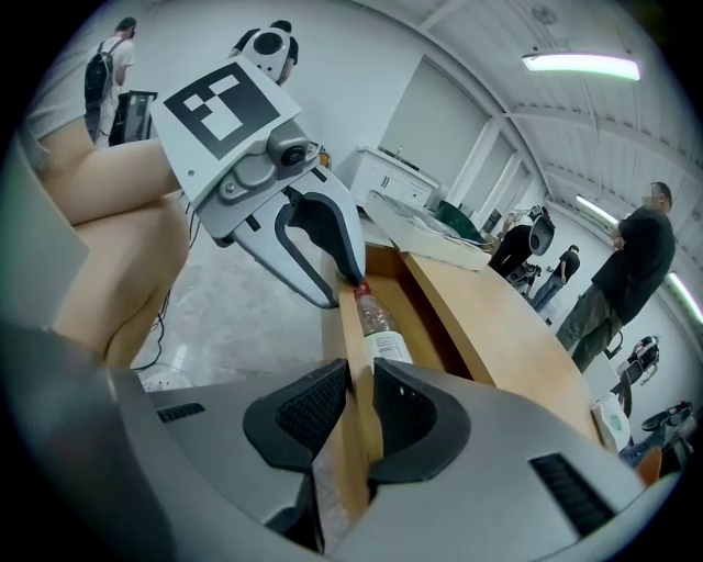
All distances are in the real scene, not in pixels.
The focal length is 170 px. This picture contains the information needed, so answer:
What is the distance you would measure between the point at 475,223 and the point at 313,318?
3.84m

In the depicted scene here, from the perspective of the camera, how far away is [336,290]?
15.1 cm

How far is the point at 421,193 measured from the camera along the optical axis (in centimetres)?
188.5

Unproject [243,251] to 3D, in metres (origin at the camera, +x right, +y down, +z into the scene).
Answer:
(-0.590, -0.143, 0.742)

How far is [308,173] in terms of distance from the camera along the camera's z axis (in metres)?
0.12

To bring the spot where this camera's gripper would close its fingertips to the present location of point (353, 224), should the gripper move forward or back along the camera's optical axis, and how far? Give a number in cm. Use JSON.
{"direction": "forward", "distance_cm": 3.1}

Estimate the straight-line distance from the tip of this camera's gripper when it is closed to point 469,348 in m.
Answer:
0.10

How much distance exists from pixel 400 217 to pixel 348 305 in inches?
6.17

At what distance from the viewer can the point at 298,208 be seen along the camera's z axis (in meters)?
0.14

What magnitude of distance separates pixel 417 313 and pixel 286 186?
0.27m

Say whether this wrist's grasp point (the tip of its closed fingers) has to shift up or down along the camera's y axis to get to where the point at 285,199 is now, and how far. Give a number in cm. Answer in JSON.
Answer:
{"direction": "up", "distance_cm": 11.2}

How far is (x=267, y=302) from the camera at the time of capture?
1.943 feet

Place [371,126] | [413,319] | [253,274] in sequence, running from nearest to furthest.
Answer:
[413,319] → [253,274] → [371,126]

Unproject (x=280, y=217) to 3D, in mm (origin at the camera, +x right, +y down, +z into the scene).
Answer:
(-57, -46, 111)

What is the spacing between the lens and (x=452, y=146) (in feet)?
6.65

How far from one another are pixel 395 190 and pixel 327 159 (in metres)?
0.85

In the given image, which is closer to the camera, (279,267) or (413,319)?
(279,267)

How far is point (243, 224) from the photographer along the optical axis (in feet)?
0.31

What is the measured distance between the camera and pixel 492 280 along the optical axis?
0.34m

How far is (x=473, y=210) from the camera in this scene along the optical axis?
289.2 cm

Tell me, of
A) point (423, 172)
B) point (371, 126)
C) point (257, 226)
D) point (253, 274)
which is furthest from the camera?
point (423, 172)

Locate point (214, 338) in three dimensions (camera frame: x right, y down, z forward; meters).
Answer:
(-0.455, 0.186, 0.410)

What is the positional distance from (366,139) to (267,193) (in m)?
2.38

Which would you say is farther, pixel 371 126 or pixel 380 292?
pixel 371 126

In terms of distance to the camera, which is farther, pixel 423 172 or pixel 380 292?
pixel 423 172

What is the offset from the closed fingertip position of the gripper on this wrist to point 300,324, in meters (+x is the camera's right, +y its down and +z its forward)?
(-0.208, 0.112, 0.476)

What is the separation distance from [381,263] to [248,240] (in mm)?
258
